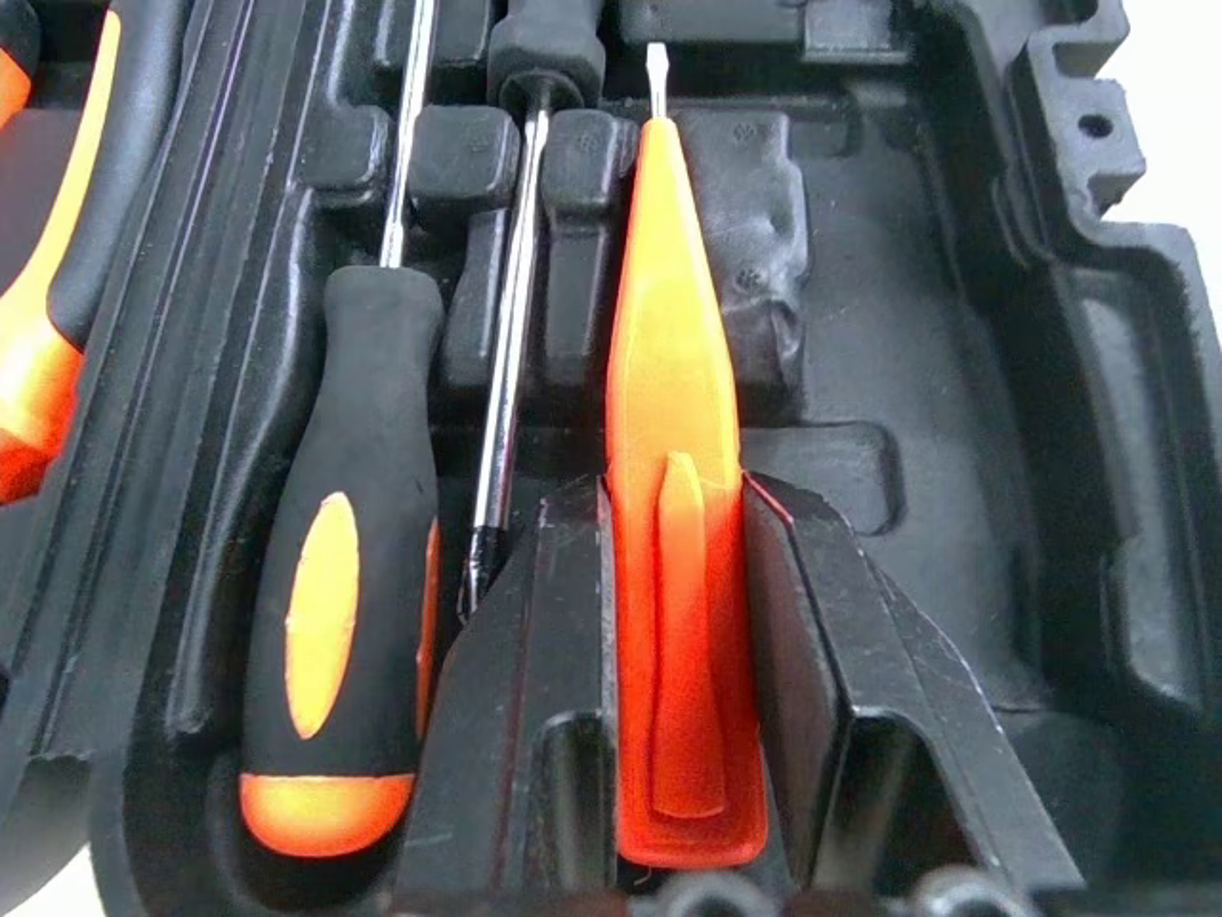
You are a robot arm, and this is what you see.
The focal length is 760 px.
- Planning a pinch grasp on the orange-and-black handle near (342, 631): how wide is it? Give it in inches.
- I'd say 0.8 in.
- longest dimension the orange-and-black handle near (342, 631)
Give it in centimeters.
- It's about 7.7 cm long.
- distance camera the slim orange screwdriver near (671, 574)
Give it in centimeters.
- I'd estimate 8.6 cm.
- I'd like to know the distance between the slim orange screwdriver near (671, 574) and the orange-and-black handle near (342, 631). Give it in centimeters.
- Looks like 4.0 cm.
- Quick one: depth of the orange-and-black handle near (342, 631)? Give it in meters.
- I'd estimate 0.090 m.
